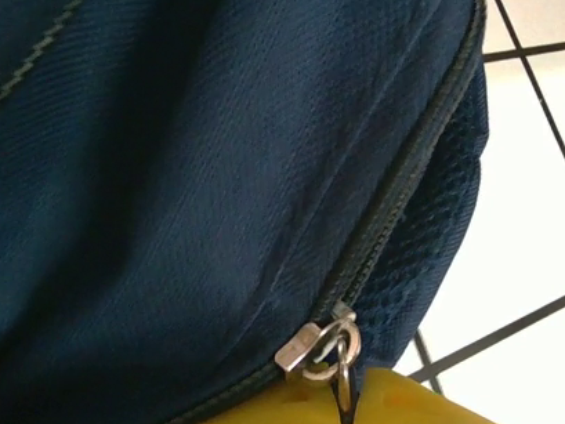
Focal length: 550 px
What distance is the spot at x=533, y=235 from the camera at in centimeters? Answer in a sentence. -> Its depth is about 20 cm.
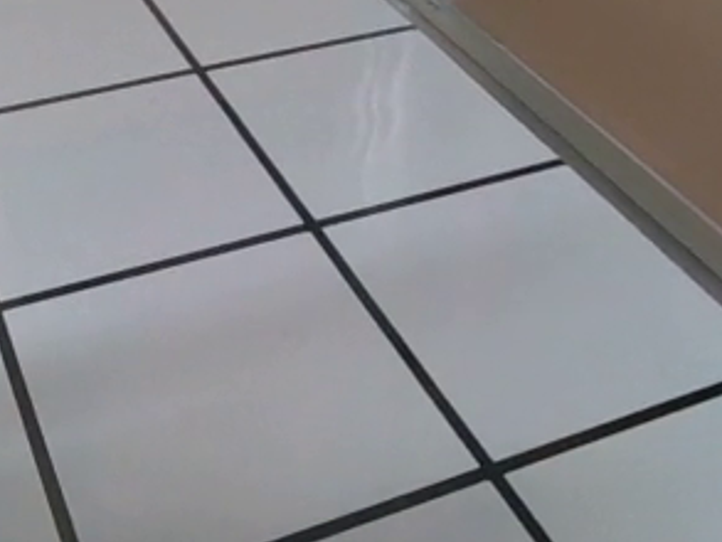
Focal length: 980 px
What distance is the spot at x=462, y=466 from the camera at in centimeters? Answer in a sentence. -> Its depth is about 24 cm.
